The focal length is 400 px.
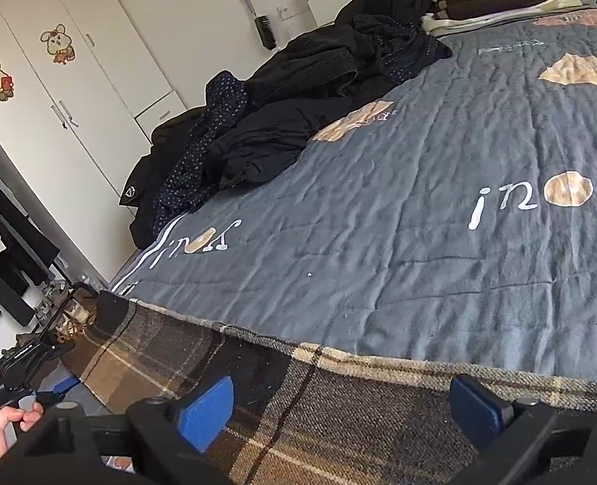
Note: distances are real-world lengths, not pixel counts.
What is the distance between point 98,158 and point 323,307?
6.643 ft

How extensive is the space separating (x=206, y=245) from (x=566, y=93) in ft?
2.158

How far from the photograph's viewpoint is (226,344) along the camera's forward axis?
422 millimetres

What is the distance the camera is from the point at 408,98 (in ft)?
2.630

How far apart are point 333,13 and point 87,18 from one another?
147.5 centimetres

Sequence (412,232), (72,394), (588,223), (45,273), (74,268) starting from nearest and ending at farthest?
(588,223) < (412,232) < (72,394) < (45,273) < (74,268)

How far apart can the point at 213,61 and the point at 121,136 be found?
686mm

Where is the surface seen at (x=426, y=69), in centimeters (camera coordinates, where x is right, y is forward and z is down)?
(30.6, 91.2, -43.7)

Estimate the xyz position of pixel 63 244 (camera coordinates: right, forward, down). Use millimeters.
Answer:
(-1230, 1874, -17)

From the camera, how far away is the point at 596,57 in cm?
59.7

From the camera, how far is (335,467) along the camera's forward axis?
260 mm

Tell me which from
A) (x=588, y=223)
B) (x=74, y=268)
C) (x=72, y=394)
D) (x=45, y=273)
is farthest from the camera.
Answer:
(x=74, y=268)

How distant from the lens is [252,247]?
582mm

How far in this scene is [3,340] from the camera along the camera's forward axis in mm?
1793

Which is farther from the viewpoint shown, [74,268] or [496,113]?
[74,268]

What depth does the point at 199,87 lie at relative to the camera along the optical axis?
2400 millimetres

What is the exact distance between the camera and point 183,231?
2.520 feet

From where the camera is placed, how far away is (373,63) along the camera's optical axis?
900 mm

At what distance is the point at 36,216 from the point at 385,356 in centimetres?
205.8

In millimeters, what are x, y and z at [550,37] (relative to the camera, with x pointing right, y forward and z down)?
(612, 788, -545)

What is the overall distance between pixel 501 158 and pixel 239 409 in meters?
0.430

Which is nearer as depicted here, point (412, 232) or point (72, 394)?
point (412, 232)

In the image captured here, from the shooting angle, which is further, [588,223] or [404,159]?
[404,159]
